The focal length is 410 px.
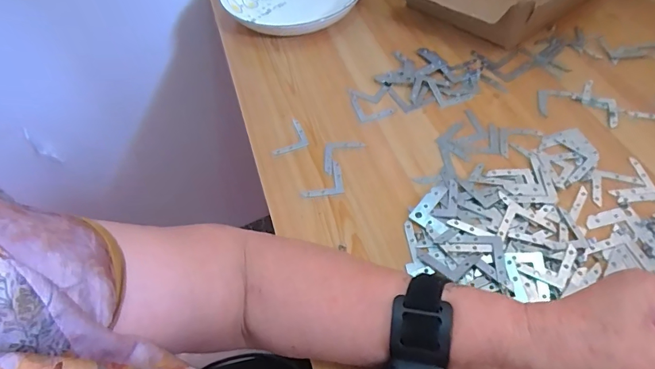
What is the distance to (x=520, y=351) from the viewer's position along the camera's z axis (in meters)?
0.231

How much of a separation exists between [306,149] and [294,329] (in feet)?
0.691

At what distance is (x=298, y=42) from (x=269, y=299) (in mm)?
390

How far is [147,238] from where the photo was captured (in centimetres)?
25.5

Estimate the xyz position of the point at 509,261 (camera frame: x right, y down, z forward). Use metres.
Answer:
(0.147, 0.062, 0.334)

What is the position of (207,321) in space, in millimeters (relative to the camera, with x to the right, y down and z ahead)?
(-76, 87, 262)

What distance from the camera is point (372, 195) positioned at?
39.4 centimetres

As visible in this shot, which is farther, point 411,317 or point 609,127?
point 609,127

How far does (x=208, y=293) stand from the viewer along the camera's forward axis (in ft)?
0.841

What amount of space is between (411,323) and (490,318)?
0.046 metres

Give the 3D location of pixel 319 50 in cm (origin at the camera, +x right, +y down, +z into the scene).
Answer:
(-1.1, -18.1, 55.9)

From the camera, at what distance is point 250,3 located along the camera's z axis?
651mm

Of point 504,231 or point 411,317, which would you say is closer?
point 411,317

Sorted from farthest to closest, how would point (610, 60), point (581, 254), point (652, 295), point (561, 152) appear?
point (610, 60) → point (561, 152) → point (581, 254) → point (652, 295)

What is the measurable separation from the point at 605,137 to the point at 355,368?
13.65 inches

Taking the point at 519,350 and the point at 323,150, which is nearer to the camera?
the point at 519,350

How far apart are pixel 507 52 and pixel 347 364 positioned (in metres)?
0.431

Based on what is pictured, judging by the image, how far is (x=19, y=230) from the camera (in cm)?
18.4

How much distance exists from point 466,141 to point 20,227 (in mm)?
379

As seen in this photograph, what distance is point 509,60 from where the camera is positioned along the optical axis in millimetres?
512

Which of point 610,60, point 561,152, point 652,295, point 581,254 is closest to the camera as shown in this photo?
point 652,295

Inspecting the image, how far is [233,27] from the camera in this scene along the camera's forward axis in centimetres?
54.3

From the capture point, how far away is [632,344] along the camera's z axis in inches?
8.22
